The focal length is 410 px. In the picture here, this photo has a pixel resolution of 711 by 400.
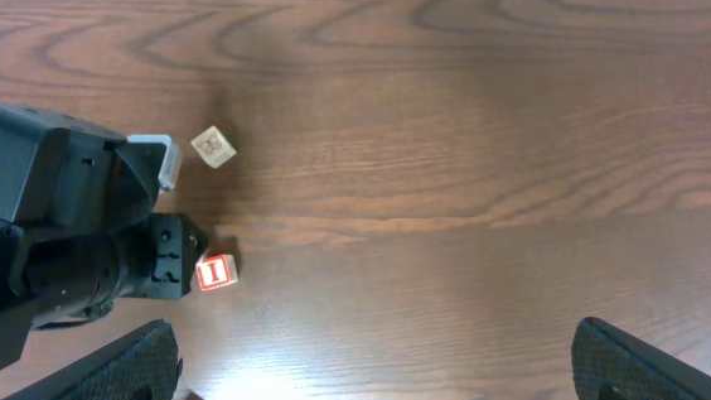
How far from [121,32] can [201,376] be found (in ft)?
1.322

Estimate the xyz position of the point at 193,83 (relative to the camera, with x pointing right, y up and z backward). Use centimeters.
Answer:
(-18.7, 13.4, -47.8)

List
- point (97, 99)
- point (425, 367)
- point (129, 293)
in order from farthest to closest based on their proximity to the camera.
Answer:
point (97, 99) → point (425, 367) → point (129, 293)

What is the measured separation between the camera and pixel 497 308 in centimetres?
44.5

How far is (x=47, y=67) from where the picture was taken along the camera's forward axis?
0.481 metres

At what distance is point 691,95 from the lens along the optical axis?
0.478 meters

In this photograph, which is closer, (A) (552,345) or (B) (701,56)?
(A) (552,345)

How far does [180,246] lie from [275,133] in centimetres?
19.4

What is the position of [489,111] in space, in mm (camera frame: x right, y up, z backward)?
(158, 104, -475)

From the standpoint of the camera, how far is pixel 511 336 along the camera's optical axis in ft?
1.448

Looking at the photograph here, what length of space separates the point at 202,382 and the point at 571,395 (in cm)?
39.7

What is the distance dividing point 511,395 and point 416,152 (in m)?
0.285

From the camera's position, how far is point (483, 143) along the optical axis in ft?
1.541

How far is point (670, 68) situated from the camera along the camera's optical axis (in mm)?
483

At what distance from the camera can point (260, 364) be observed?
437mm

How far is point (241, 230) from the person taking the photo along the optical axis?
45.6 centimetres

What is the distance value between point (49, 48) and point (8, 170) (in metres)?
0.372

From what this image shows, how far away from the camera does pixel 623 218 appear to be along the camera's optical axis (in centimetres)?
45.8

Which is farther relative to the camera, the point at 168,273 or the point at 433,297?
the point at 433,297

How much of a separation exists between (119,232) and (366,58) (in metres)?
0.324

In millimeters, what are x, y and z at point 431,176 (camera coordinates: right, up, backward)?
(87, 27, -465)

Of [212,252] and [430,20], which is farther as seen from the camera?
[430,20]

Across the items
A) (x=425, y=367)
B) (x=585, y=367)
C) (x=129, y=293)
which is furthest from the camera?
(x=425, y=367)
